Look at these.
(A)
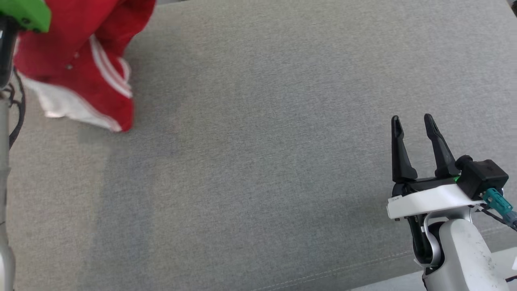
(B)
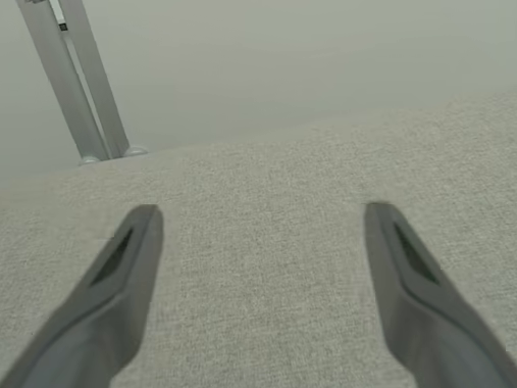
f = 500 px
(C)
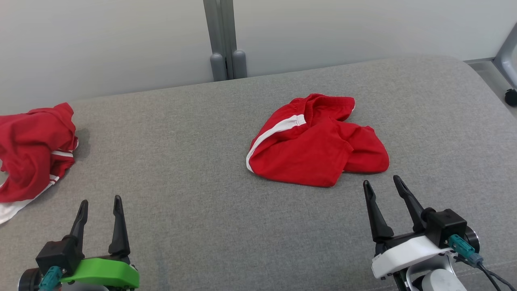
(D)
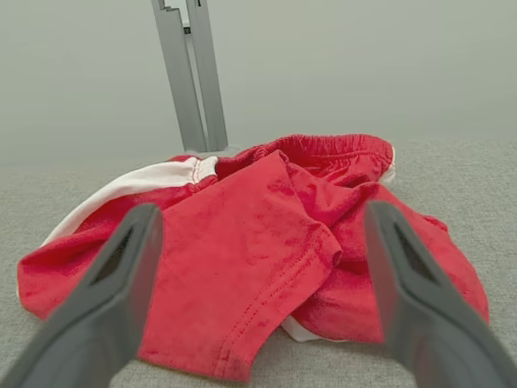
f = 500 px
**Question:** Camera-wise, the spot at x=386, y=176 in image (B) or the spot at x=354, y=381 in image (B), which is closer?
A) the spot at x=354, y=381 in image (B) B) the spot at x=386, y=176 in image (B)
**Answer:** A

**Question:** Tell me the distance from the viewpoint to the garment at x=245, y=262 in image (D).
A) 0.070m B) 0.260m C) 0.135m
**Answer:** B

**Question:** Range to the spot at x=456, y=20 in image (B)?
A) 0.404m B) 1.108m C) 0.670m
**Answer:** C

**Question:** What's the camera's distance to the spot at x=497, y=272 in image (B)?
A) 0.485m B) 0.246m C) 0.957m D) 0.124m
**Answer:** B

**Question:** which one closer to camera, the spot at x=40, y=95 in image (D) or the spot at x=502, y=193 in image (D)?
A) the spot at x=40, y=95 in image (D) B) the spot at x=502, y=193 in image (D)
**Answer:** B

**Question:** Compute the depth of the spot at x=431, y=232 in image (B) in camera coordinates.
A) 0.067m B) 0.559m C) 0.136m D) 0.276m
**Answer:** D

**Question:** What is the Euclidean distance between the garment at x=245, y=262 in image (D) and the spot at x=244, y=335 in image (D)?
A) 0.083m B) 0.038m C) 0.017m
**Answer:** B

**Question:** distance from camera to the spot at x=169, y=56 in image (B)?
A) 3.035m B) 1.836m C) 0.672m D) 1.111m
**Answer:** C

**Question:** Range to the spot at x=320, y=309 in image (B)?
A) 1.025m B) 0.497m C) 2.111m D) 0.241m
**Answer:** D

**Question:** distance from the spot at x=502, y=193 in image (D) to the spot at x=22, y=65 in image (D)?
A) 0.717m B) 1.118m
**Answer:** A

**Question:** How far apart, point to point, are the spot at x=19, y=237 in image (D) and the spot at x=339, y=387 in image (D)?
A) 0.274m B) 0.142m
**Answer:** A

